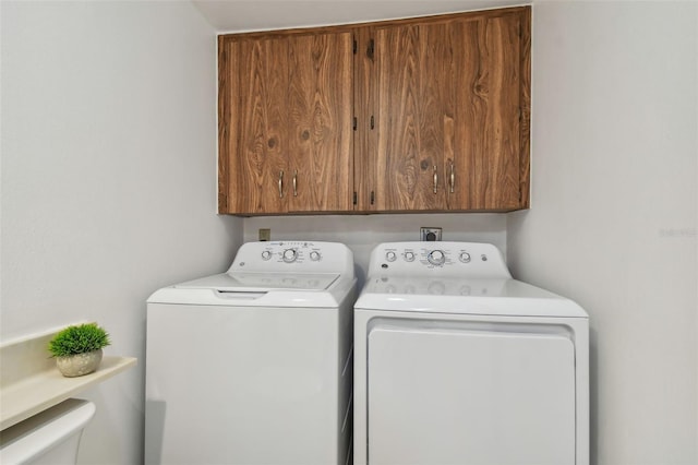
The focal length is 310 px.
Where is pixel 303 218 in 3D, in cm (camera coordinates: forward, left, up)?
(193, 28, 8)

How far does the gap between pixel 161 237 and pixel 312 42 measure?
118cm

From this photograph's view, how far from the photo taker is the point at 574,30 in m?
1.07

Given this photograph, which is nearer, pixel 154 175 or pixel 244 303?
pixel 244 303

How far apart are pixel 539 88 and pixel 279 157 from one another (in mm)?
1234

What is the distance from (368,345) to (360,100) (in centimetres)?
117

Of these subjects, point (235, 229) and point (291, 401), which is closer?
point (291, 401)

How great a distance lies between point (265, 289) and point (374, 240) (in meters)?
0.94

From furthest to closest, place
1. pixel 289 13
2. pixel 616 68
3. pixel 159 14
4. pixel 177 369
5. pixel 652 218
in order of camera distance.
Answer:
1. pixel 289 13
2. pixel 159 14
3. pixel 177 369
4. pixel 616 68
5. pixel 652 218

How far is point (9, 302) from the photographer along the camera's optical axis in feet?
2.45

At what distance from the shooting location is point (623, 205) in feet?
2.74

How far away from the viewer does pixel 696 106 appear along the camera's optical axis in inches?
24.2

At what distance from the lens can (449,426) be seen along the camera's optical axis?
0.93m

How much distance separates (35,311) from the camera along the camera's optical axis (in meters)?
0.80

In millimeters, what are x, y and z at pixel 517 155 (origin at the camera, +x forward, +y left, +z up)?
(1445, -779, 356)

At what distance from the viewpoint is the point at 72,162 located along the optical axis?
0.90 metres

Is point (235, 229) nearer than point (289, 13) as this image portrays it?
No

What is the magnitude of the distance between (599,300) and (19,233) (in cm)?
158

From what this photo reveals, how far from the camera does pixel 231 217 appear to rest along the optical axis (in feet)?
6.00

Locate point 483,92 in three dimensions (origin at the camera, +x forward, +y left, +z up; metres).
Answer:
(1.46, -0.63, 0.66)

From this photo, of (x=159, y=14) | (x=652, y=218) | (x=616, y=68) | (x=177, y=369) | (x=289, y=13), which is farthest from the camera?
(x=289, y=13)

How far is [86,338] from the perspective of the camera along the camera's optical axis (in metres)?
0.79

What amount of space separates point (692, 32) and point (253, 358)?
1336 mm
